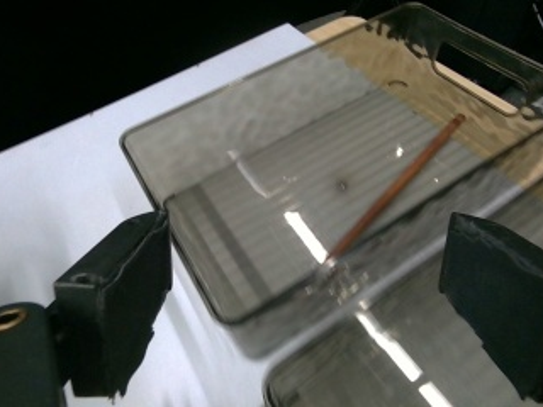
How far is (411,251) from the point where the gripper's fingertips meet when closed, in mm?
141

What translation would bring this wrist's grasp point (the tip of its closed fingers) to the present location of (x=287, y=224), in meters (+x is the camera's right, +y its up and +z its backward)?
(0.004, -0.009, -0.165)

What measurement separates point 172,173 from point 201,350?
133 mm

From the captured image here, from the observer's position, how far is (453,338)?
0.719ft

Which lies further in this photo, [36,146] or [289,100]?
[36,146]

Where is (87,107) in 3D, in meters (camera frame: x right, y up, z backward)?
(-0.545, 0.284, -1.085)

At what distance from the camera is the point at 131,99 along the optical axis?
385mm

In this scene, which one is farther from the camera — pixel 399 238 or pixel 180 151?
pixel 180 151

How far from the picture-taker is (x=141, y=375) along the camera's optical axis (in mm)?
227

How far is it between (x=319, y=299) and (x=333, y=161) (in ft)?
0.461

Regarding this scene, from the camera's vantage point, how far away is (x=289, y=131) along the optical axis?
1.083 ft

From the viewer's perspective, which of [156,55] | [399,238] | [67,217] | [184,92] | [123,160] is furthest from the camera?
[156,55]

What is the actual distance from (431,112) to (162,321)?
28.2 centimetres

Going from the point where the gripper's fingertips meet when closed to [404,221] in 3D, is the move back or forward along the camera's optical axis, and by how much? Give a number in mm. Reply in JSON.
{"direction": "forward", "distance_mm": 73}

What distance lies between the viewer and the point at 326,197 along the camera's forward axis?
0.288 m

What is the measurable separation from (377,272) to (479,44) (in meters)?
0.188

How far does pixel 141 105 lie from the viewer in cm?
37.7

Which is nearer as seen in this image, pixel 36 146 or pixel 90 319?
pixel 90 319

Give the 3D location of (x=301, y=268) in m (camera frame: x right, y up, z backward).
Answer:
(0.021, -0.045, -0.256)

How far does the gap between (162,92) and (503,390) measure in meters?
0.376

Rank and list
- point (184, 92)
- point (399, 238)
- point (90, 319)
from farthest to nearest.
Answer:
point (184, 92) > point (399, 238) > point (90, 319)

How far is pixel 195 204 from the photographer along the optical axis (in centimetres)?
29.8

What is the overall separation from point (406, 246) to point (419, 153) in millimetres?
119

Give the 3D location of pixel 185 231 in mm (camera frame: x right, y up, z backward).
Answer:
(-66, -22, -284)

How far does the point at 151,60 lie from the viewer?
3.629ft

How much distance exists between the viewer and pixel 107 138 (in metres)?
0.355

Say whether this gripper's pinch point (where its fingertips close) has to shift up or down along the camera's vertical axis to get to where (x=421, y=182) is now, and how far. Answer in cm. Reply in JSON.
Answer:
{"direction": "up", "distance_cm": 2.3}
